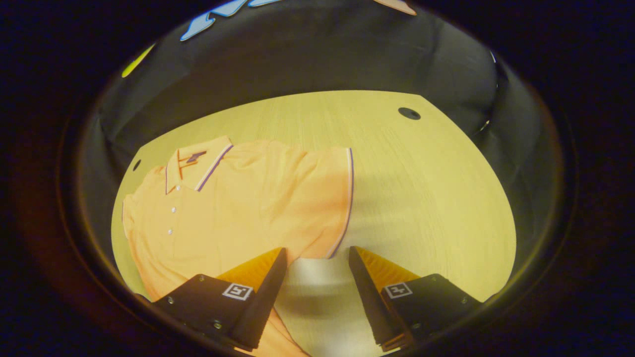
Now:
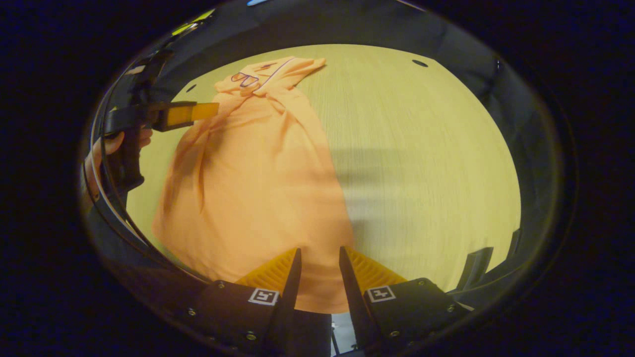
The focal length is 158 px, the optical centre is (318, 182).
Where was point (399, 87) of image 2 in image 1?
[393, 212]
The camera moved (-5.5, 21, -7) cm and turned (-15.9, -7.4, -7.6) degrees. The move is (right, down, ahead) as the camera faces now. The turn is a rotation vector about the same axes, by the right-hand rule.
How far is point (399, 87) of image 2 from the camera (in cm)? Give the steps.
Match in image 1: (393, 212)
Lens distortion: too large to triangulate
Depth ≈ 22.1 cm
